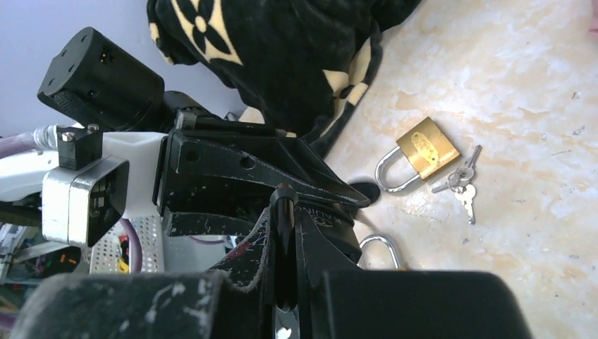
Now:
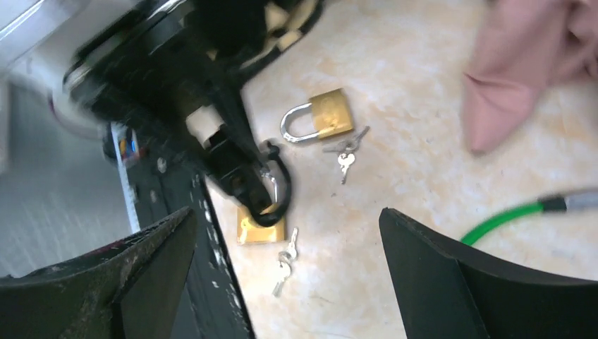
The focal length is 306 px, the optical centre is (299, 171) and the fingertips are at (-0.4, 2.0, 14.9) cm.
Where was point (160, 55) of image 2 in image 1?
[185, 168]
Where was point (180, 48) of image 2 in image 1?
[197, 156]
